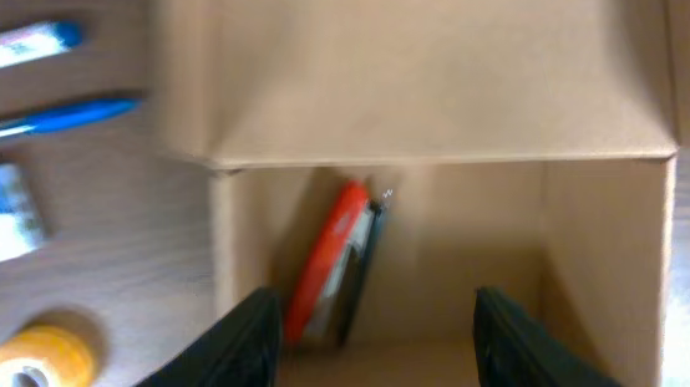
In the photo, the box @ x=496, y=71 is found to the right of the gripper.
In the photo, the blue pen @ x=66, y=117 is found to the left of the gripper.
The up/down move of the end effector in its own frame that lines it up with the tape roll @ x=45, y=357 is 13 centimeters down.
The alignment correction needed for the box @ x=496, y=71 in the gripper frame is 5 centimeters right and 3 centimeters up.
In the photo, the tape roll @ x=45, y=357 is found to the left of the gripper.
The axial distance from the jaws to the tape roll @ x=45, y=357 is 9 centimeters.
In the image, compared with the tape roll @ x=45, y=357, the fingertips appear higher.
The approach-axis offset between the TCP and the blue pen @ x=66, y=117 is 14 centimeters.
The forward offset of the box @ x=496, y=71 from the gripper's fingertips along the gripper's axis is 10 centimeters.
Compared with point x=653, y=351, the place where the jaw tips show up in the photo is higher.
